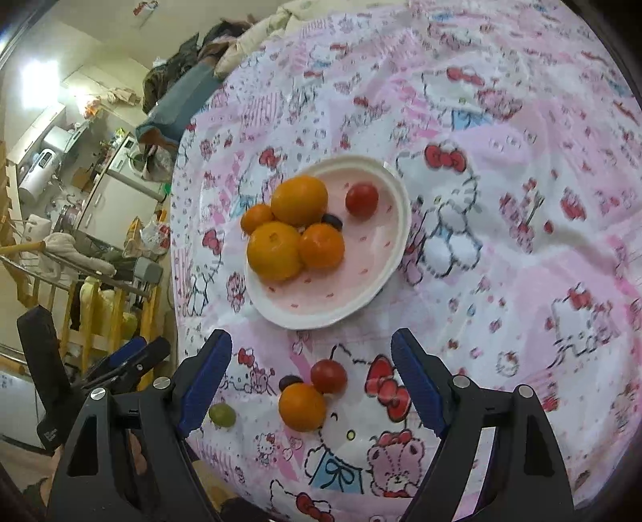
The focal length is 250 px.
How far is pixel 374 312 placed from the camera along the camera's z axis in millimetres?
202

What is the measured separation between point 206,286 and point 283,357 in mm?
162

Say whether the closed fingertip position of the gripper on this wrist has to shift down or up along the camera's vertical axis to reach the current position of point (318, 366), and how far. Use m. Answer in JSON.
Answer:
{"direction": "down", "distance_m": 0.047}

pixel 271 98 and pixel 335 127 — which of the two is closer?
pixel 335 127

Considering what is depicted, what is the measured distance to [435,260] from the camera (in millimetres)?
180

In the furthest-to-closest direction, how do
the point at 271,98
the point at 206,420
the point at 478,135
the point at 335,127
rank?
the point at 271,98
the point at 335,127
the point at 206,420
the point at 478,135

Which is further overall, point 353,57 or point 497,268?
point 353,57

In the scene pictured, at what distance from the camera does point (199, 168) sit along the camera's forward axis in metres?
0.465

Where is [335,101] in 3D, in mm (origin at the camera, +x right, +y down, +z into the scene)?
(38, -260, 324)

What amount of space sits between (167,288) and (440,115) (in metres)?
1.838

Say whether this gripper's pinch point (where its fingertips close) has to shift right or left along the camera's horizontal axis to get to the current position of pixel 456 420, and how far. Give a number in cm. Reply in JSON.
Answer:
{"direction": "right", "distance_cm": 4.1}

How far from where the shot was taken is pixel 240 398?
0.248 meters

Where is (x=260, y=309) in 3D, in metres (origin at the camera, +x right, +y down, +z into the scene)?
(-0.052, 0.043, 0.247)

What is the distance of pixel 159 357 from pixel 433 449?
0.744 ft

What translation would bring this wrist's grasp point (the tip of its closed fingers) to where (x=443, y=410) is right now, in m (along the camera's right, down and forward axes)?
(0.040, 0.008, -0.069)

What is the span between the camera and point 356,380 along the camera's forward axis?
7.58 inches

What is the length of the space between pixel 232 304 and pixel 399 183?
24.4cm

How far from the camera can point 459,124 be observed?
195 millimetres

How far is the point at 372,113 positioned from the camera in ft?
0.915

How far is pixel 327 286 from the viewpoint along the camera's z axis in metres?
0.243

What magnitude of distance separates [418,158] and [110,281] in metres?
1.561

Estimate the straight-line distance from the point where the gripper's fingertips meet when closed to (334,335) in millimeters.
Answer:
98

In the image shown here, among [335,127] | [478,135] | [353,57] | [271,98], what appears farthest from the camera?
[271,98]

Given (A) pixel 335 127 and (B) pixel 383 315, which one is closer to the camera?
(B) pixel 383 315

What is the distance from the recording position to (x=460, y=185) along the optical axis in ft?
0.594

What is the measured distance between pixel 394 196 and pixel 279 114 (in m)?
0.337

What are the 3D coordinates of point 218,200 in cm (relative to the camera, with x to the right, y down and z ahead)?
(-15.5, -11.1, 38.4)
